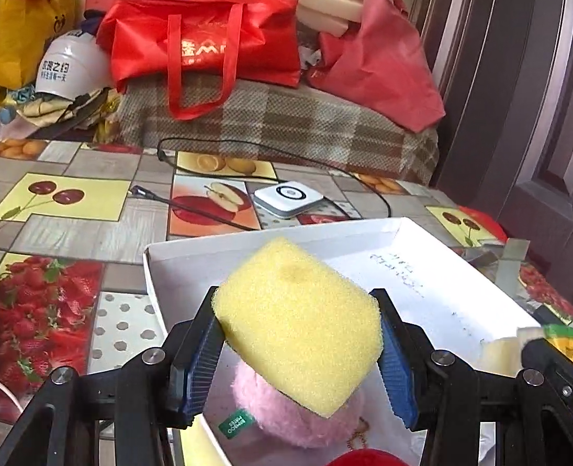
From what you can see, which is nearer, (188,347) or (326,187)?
(188,347)

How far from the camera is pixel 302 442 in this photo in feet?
0.444

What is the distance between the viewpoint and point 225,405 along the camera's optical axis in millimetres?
164

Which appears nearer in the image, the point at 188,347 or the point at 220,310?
the point at 188,347

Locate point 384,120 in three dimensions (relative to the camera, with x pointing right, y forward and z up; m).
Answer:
(0.207, 0.633, 0.238)

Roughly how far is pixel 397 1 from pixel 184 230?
696 mm

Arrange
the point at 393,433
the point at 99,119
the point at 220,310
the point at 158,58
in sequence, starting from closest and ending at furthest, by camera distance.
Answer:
1. the point at 220,310
2. the point at 393,433
3. the point at 158,58
4. the point at 99,119

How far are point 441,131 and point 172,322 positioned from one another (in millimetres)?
797

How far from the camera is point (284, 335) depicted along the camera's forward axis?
0.097 m

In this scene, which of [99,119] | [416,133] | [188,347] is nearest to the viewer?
[188,347]

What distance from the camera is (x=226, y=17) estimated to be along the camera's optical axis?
1.593ft

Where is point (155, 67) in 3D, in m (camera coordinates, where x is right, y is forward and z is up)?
(-0.230, 0.476, 0.284)

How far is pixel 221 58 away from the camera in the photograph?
1.618 feet

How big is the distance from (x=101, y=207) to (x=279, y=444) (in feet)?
0.943

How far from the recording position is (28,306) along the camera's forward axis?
174 mm

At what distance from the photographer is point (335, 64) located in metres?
0.635

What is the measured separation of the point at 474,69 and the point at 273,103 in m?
0.517

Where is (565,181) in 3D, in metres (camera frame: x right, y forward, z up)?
(0.667, 0.548, 0.114)

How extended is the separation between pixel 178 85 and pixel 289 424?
54.2 cm

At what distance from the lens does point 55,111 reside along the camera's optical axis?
0.517m

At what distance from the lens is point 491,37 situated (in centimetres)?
57.6

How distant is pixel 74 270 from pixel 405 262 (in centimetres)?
33.9

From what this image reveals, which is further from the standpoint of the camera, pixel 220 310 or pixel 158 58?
pixel 158 58
